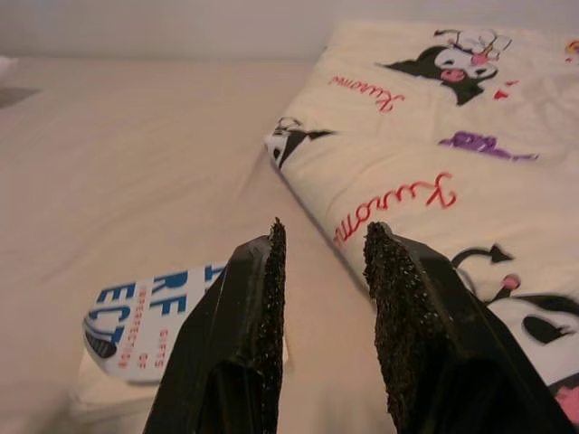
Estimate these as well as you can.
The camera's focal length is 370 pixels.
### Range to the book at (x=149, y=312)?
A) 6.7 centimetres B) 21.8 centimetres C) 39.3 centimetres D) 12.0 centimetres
C) 39.3 centimetres

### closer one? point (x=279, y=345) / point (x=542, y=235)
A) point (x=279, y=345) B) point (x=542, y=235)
A) point (x=279, y=345)

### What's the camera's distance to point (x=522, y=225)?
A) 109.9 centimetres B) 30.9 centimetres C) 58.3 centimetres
B) 30.9 centimetres

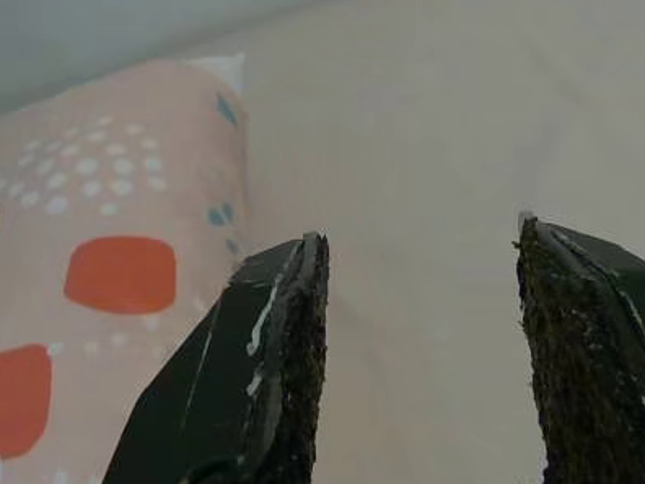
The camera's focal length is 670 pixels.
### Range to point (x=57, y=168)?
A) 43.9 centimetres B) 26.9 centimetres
A) 43.9 centimetres

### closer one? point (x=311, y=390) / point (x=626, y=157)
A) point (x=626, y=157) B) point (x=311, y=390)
B) point (x=311, y=390)

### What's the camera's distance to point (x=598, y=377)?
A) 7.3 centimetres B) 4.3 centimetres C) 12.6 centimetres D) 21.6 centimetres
A) 7.3 centimetres

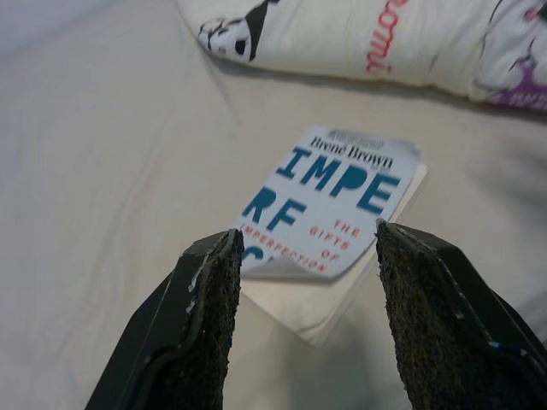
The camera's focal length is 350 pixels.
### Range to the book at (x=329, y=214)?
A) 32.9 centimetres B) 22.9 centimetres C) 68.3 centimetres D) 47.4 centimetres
A) 32.9 centimetres

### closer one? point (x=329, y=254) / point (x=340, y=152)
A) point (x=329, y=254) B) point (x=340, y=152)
A) point (x=329, y=254)

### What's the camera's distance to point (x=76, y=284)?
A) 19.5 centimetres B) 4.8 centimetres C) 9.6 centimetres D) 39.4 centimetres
D) 39.4 centimetres

